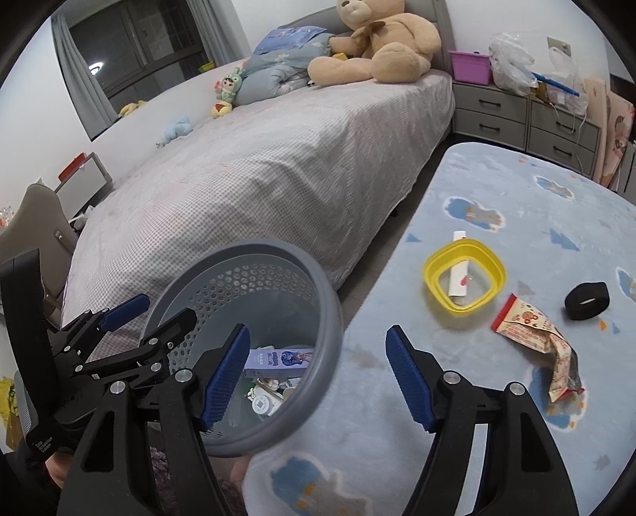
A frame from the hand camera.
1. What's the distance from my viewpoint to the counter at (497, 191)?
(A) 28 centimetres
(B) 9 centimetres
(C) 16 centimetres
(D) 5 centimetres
A
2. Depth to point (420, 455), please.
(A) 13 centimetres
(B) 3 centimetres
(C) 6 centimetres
A
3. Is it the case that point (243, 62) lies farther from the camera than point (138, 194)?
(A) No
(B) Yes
B
